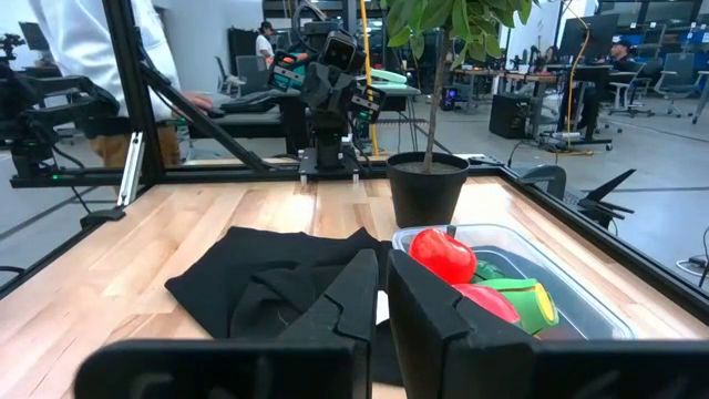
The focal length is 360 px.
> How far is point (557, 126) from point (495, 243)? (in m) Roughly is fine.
approx. 4.50 m
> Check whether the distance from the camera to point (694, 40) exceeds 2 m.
yes
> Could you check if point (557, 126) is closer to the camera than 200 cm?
no
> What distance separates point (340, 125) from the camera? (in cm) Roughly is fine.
approx. 71 cm
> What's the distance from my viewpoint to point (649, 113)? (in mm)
approx. 5151 mm
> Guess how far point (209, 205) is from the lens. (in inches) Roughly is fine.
approx. 25 in
